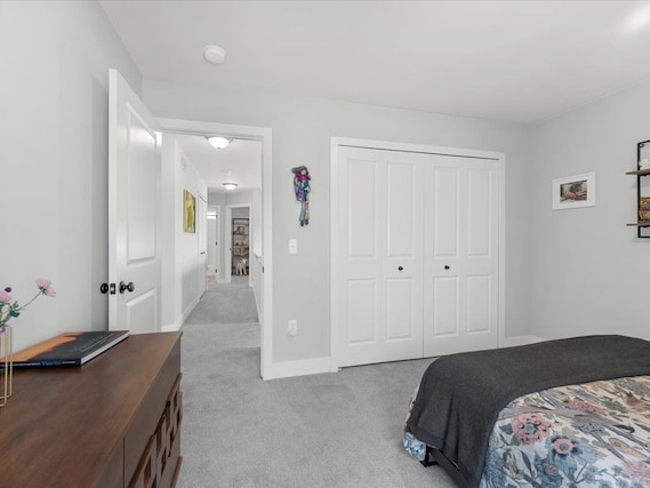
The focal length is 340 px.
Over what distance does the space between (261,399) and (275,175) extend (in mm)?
1733

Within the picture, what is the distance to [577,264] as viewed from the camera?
3.09m

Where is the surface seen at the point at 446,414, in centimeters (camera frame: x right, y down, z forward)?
(55, 77, 152)

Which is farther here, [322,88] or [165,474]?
[322,88]

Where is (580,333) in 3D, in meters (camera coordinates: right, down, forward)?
(2.35, 0.82, 3.05)

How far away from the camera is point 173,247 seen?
4227 mm

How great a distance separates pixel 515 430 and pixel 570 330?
2.60 meters

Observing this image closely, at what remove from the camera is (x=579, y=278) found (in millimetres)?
3075

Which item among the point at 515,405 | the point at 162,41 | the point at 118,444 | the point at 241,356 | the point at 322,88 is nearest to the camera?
the point at 118,444

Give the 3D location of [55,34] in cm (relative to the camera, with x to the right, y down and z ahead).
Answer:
(-111, -87, 141)

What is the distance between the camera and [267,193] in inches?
110

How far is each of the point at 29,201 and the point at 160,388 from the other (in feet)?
2.73

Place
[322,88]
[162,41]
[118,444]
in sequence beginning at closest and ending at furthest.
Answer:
1. [118,444]
2. [162,41]
3. [322,88]

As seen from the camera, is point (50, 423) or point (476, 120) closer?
point (50, 423)

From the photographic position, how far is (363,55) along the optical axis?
2263 millimetres

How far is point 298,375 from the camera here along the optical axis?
112 inches

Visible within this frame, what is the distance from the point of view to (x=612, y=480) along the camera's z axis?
91cm

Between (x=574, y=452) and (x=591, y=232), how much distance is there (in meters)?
2.64

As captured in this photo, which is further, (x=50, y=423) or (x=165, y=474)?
(x=165, y=474)

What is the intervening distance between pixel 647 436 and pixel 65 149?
2.40 m

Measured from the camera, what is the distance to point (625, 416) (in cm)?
113

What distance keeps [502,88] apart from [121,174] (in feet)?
9.29

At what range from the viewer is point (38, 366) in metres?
1.06
